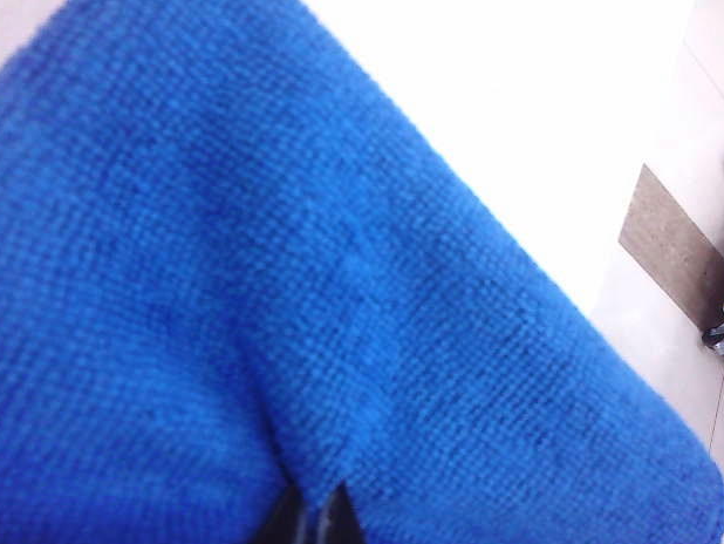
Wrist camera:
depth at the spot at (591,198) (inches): 6.5
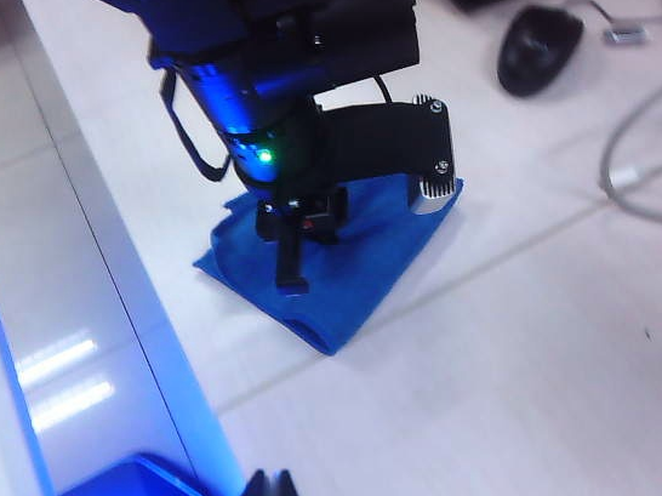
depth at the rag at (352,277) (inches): 15.9
